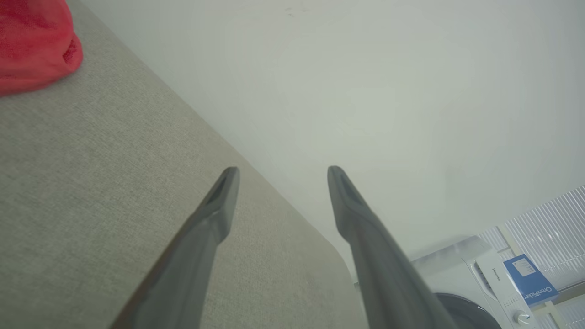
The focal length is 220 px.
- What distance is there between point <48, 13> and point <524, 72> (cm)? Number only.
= 99.8
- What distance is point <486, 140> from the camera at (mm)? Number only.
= 736
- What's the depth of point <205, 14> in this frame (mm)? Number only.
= 459
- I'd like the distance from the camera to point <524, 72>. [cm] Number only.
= 60.5
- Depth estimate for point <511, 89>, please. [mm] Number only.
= 633
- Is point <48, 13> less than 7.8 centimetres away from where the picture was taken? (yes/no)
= no
